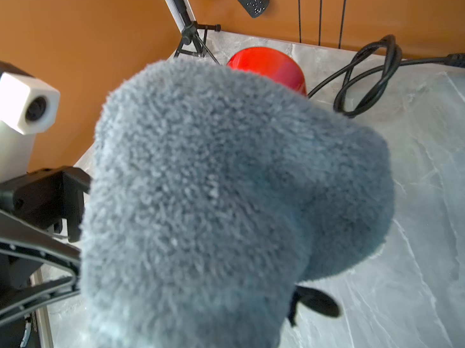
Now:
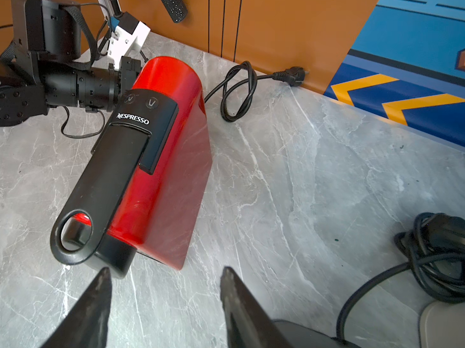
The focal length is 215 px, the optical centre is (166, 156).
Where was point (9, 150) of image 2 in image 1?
hidden
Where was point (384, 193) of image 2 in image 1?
out of view
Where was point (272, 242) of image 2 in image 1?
[415, 325]
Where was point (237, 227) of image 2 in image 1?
[348, 287]
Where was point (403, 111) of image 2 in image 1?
out of view
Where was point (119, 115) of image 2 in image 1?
moved
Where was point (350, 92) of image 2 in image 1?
out of view
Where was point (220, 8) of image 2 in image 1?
out of view
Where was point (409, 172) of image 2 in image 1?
out of view
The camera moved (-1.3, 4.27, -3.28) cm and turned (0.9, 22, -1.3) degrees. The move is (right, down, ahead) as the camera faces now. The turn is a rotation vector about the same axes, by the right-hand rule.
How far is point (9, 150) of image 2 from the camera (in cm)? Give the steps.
In image 1: hidden, so can't triangulate
Estimated depth ≈ 48.0 cm
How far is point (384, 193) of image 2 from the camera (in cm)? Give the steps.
In image 1: out of view, so can't triangulate
Estimated depth ≈ 31.7 cm
